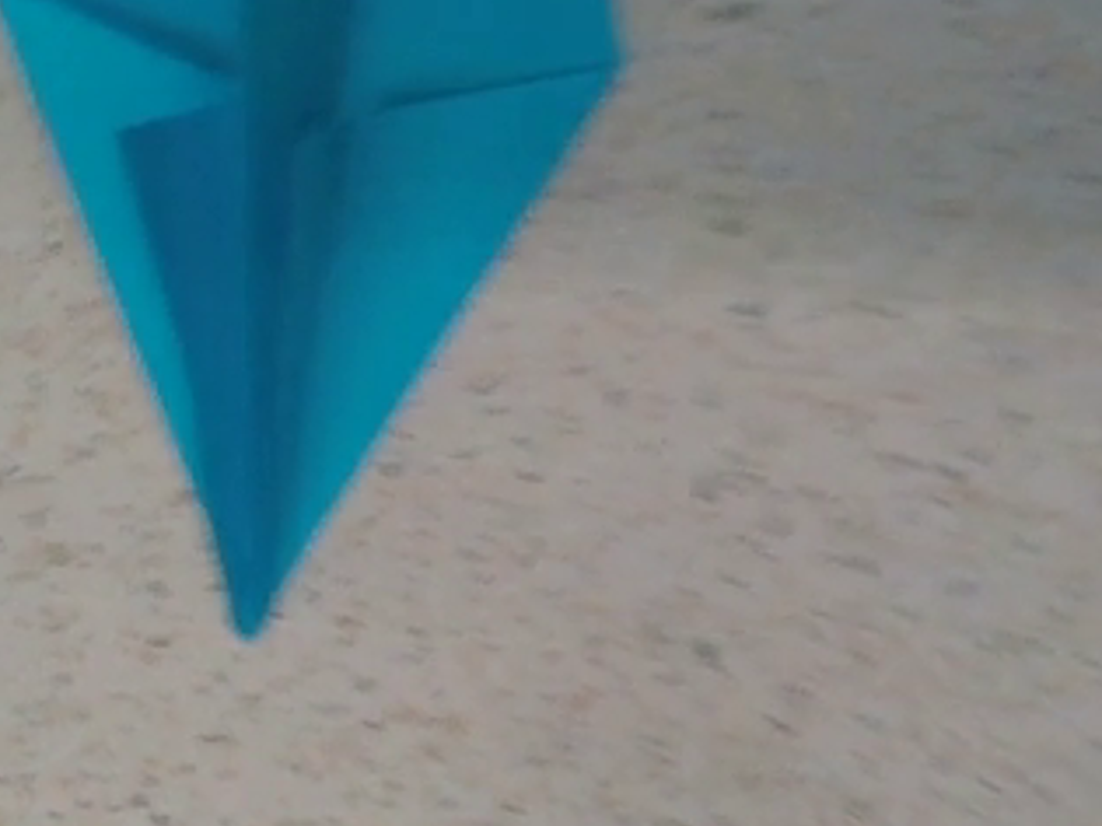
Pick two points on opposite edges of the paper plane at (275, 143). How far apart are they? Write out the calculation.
Real size ≈ 11.3 cm
Edges: (75, 190), (617, 65)
Apparent size = √((617 − 75)² + (190 − 65)²) = 556 px
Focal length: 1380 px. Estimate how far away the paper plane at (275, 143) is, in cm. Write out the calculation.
Depth = focal length × real size ÷ apparent size = 1380 × 11.3 ÷ 556 = 28.0 cm
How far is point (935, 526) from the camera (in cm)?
26.7
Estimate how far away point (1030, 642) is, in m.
0.27
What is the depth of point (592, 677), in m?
0.27
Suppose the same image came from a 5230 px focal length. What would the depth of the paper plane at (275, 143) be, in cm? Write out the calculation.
Depth = focal length × real size ÷ apparent size = 5230 × 11.3 ÷ 556 = 106.3 cm
